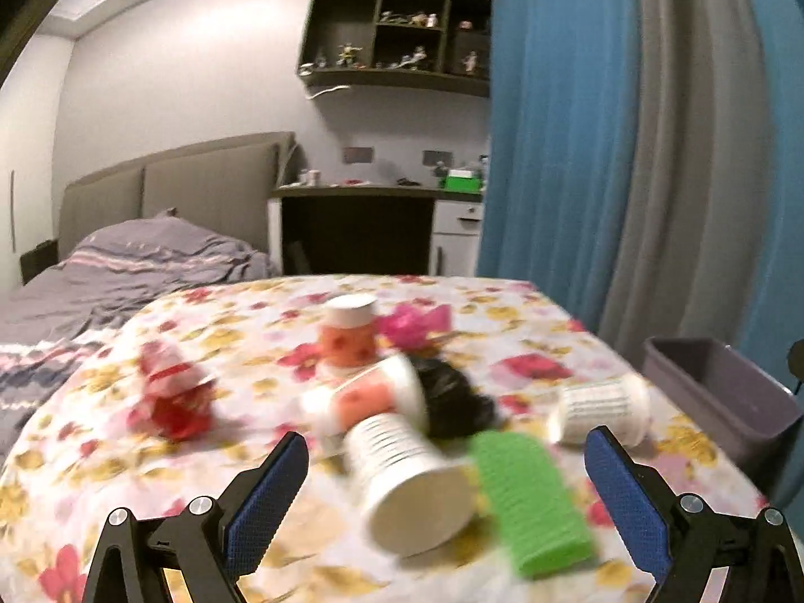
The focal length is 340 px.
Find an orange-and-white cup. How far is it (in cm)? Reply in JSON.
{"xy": [389, 385], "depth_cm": 23.7}
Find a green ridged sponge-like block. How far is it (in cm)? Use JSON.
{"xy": [542, 533], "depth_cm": 16.8}
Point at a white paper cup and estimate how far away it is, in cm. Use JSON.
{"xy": [414, 500], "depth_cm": 16.9}
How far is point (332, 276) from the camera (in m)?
0.649
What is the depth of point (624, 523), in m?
0.075
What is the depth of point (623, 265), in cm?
60.3
